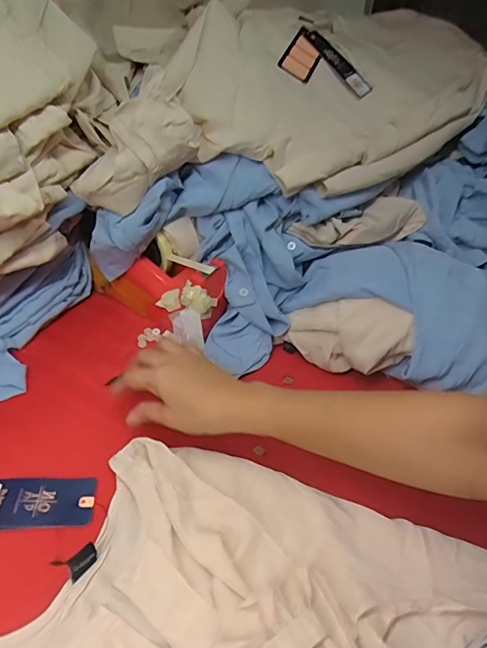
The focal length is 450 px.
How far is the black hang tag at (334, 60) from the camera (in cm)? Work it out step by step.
Opposite edges: (306, 30), (365, 95)
Actual size ~ 12.5 cm
Apparent size = sqrt((365 - 306)**2 + (95 - 30)**2) = 88 px
Distance from the camera = focal length * actual size / apparent size = 450 * 12.5 / 88 = 63.9 cm
